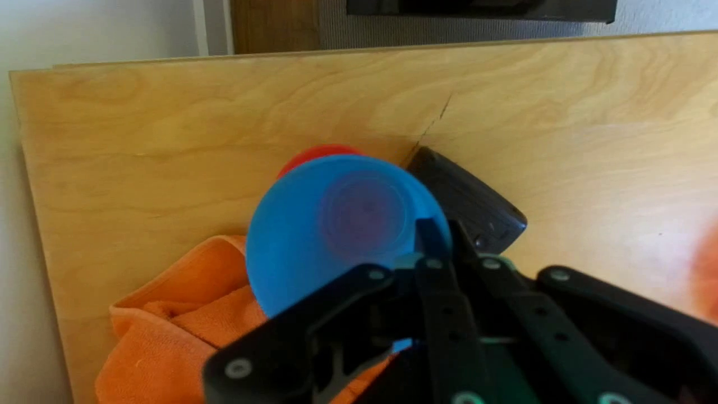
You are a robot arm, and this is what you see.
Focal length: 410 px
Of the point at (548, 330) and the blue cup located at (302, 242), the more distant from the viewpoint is the blue cup located at (302, 242).
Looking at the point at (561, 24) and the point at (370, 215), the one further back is the point at (561, 24).
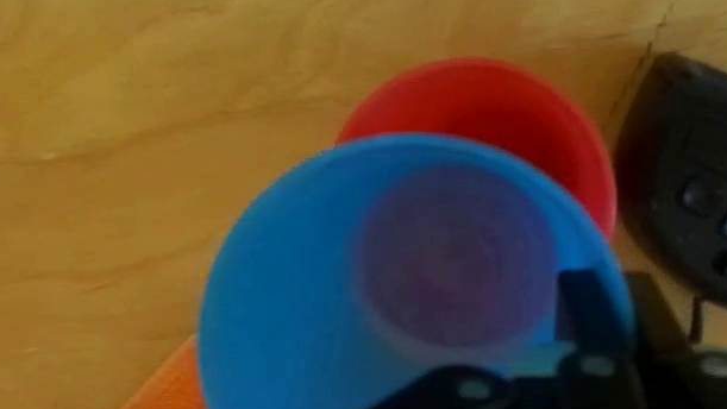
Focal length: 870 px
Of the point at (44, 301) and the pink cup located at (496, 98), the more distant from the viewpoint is the point at (44, 301).
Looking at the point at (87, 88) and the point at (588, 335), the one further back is the point at (87, 88).
